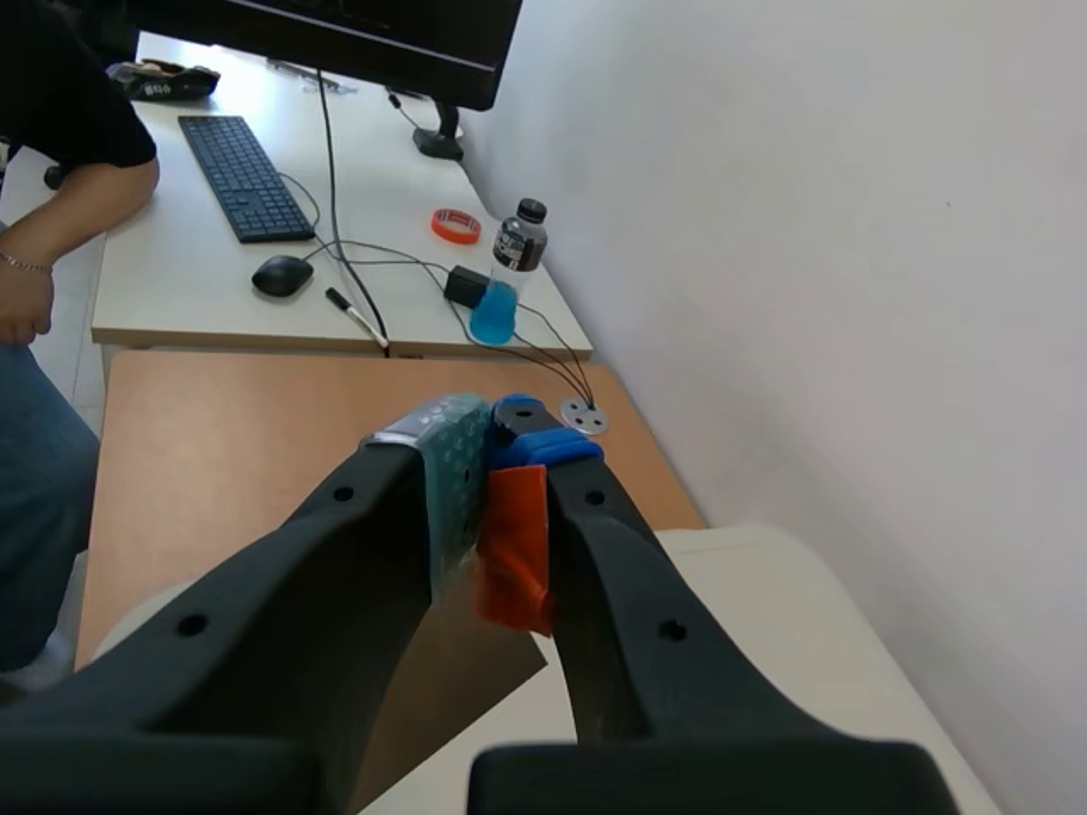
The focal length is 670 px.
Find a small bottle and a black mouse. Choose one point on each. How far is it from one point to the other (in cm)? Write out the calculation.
Small bottle: at (522, 236), depth ≈ 89.1 cm
Black mouse: at (284, 272), depth ≈ 92.2 cm
Offset across the image ≈ 33.5 cm
Depth offset = 92.2 - 89.1 = 3.1 cm
Straight-line distance = sqrt(offset across the image^2 + depth offset^2) = sqrt(33.5^2 + 3.1^2) = 33.6 cm
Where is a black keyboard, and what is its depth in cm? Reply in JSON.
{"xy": [262, 211], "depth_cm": 103.2}
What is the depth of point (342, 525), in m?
0.08
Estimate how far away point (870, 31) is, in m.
0.67
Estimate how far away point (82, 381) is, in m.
1.44
